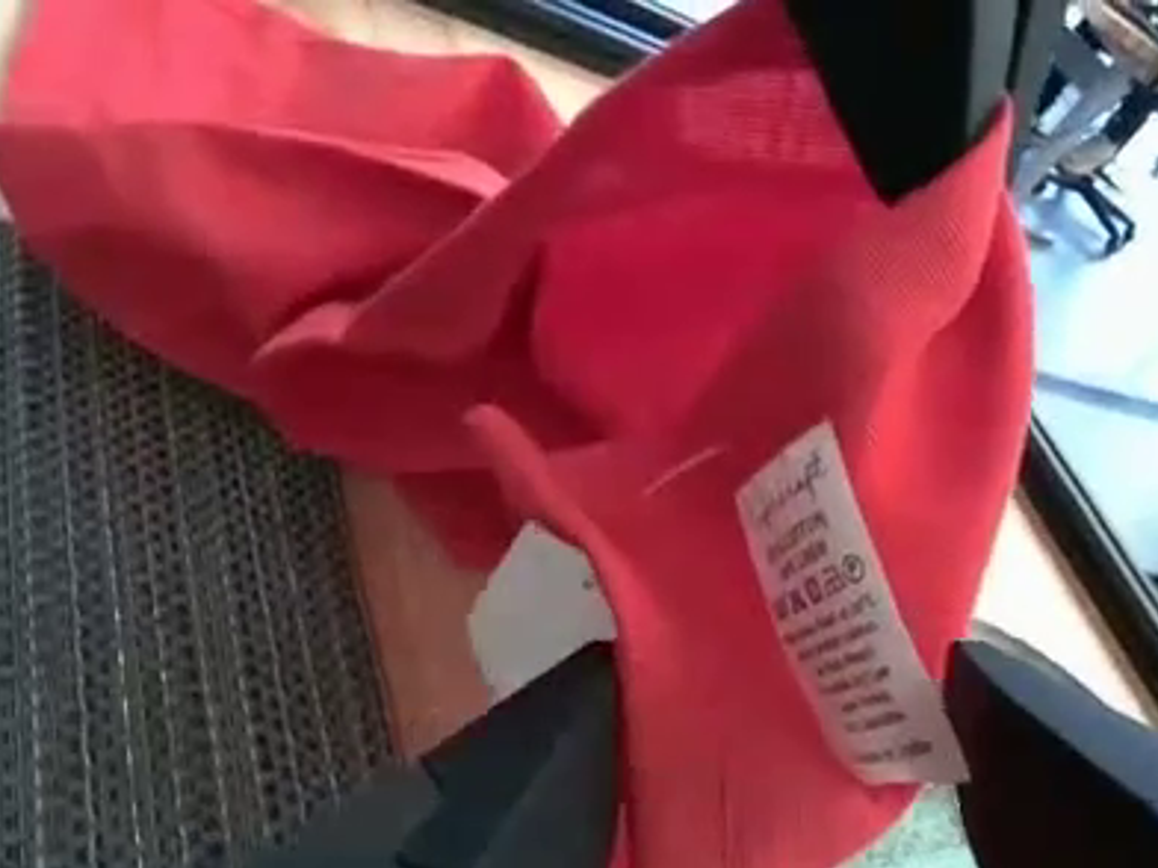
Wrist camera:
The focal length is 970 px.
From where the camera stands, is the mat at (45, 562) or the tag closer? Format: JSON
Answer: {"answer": "tag"}
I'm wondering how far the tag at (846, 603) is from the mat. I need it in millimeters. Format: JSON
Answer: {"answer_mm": 178}
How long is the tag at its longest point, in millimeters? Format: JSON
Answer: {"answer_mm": 38}
